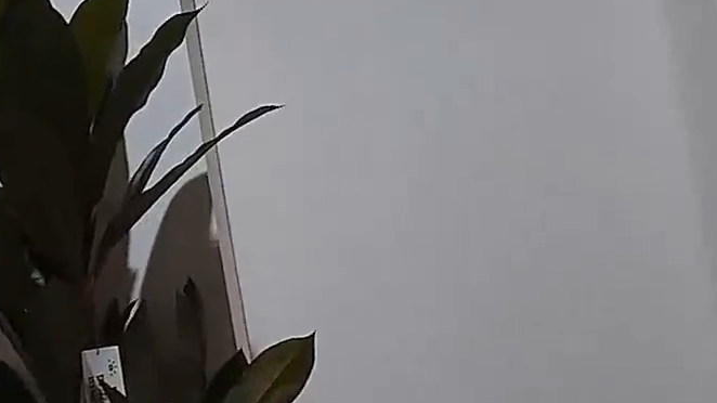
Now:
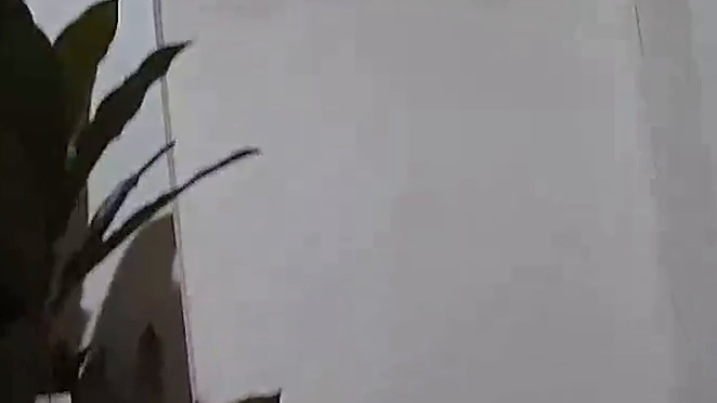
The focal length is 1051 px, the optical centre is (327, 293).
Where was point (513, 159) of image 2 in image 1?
[542, 97]
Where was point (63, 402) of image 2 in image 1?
[110, 354]
